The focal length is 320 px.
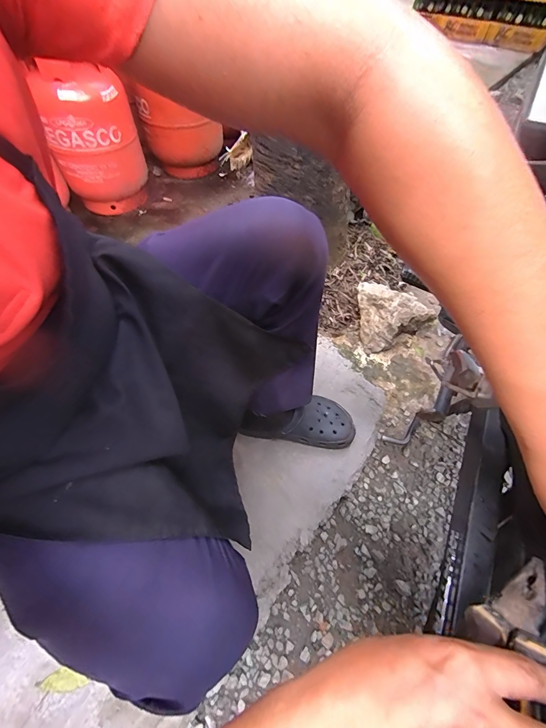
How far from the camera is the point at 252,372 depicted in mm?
546

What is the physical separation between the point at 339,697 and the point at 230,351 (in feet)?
1.221

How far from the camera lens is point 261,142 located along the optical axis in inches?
28.71

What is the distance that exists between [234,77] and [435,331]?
0.943 m

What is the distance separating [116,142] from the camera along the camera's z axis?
103.7cm

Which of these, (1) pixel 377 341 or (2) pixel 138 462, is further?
(1) pixel 377 341

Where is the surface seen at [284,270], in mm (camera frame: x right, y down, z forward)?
(14, -113, 391)

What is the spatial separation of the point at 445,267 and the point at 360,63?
108mm

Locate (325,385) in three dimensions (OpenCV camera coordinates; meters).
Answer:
(0.132, 0.054, 0.815)

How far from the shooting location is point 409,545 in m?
0.644

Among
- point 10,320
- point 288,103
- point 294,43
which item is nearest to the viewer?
point 294,43

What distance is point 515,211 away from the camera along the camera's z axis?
163 mm

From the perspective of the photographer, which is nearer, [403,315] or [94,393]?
[94,393]

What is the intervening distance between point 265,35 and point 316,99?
3.6cm

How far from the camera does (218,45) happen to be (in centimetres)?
15.2

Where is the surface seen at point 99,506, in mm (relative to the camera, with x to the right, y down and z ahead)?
(-182, 150, 337)

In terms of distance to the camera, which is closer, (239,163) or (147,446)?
(147,446)

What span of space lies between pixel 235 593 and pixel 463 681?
0.829 feet

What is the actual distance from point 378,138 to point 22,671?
82.9cm

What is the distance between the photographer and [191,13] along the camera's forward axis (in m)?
0.144

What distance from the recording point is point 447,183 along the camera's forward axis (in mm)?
159

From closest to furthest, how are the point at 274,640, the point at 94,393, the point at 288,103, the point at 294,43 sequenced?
the point at 294,43, the point at 288,103, the point at 94,393, the point at 274,640

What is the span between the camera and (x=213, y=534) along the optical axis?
37.9 centimetres
